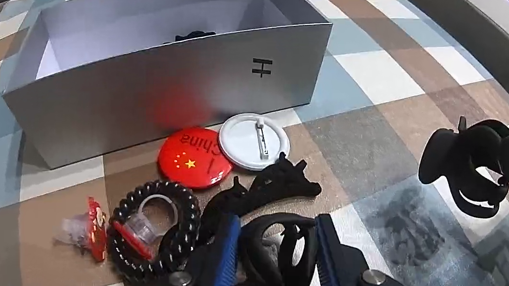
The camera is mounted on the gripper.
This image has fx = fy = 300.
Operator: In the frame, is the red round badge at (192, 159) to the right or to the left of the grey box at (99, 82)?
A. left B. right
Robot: B
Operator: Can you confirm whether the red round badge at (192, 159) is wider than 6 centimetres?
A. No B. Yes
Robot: A
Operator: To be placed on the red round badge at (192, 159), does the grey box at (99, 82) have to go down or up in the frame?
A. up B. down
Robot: B
